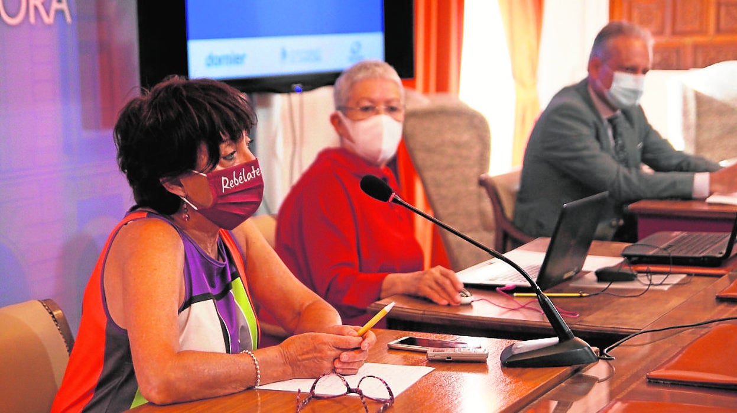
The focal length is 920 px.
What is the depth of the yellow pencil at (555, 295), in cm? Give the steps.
Edges: (513, 295), (589, 294)
Physical size across the line of sight ≈ 19.0 cm
Apparent size = sqrt((589 - 513)^2 + (295 - 294)^2) = 76 px
Distance from the camera = focal length * physical size / apparent size = 920 * 19.0 / 76 = 230.0 cm
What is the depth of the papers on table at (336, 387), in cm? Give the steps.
Edges: (258, 388), (434, 368)
Physical size across the line of sight ≈ 31.5 cm
Apparent size = sqrt((434 - 258)^2 + (388 - 368)^2) = 177 px
Distance from the camera = focal length * physical size / apparent size = 920 * 31.5 / 177 = 163.7 cm
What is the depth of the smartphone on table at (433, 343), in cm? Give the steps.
Edges: (394, 340), (480, 347)
Physical size across the line of sight ≈ 17.2 cm
Apparent size = sqrt((480 - 394)^2 + (347 - 340)^2) = 86 px
Distance from the camera = focal length * physical size / apparent size = 920 * 17.2 / 86 = 184.0 cm
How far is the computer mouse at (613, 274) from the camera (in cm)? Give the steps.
Edges: (595, 275), (635, 272)
Physical size across the line of sight ≈ 10.9 cm
Apparent size = sqrt((635 - 595)^2 + (275 - 272)^2) = 40 px
Distance from the camera = focal length * physical size / apparent size = 920 * 10.9 / 40 = 250.7 cm
